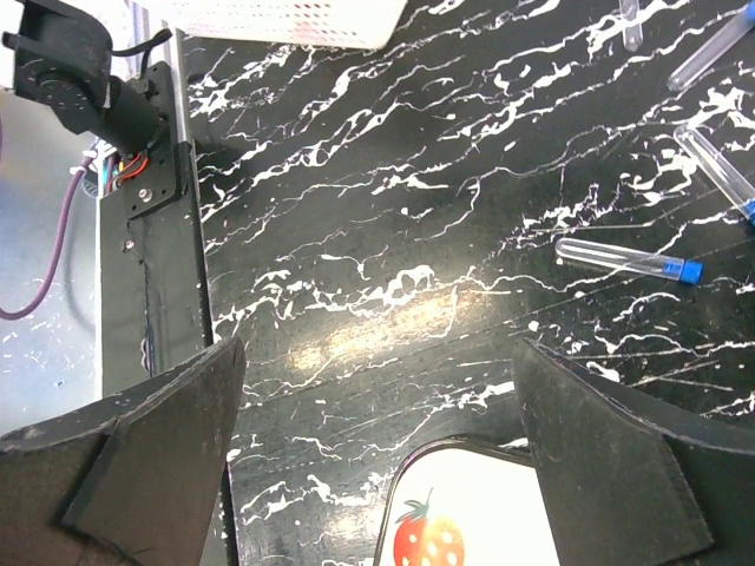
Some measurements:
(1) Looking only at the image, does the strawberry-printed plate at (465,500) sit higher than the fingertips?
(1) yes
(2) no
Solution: 2
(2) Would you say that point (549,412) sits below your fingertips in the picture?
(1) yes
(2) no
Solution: 1
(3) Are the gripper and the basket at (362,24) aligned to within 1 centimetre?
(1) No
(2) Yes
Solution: 1
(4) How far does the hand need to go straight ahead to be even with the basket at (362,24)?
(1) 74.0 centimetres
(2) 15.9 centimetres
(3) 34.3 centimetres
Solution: 3
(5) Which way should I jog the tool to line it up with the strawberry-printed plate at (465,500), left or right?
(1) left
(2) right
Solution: 2
